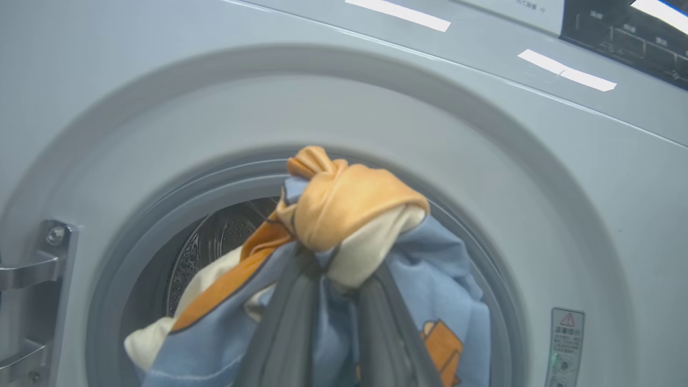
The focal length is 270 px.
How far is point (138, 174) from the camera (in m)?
0.170
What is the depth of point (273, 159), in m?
0.171
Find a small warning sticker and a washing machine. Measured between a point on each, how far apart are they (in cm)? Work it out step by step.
Small warning sticker: pixel (566, 339), depth ≈ 17.2 cm
Washing machine: pixel (484, 161), depth ≈ 16.3 cm
Gap across the image ≈ 13.7 cm
Depth gap = 17.2 − 16.3 = 0.9 cm
Straight-line distance = √(gap across the image² + depth gap²) = √(13.7² + 0.9²) = 13.7 cm
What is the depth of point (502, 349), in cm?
17.4
